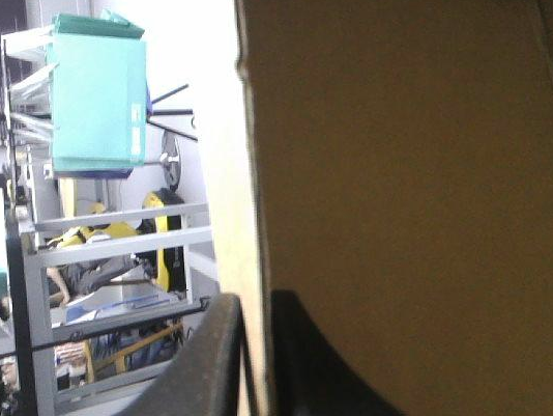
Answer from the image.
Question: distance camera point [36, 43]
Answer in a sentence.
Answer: That's 1.8 m.

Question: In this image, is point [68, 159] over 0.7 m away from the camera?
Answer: yes

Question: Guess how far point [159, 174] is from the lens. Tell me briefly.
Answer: Maybe 3.6 m.

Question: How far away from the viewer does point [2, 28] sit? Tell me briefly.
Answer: About 4.7 m from the camera.

